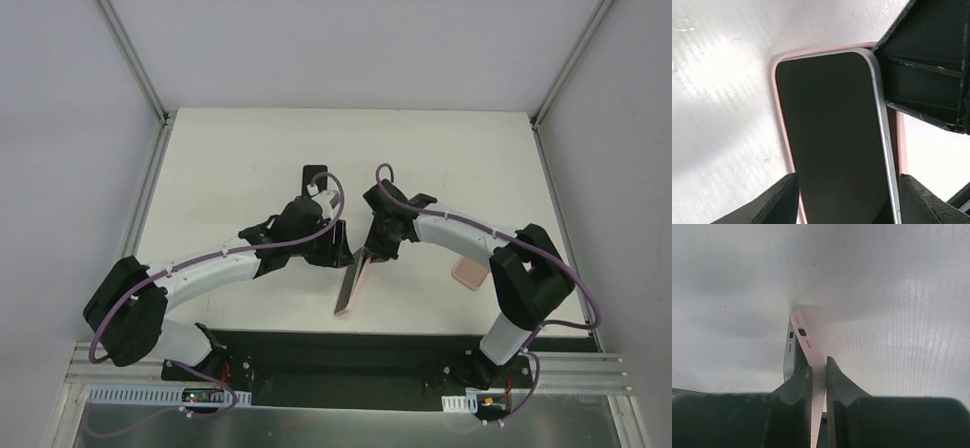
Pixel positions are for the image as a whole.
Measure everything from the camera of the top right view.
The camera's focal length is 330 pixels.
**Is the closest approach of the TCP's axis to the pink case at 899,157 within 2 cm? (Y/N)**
N

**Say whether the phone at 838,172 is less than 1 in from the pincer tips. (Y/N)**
N

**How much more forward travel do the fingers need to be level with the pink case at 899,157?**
2.6 cm

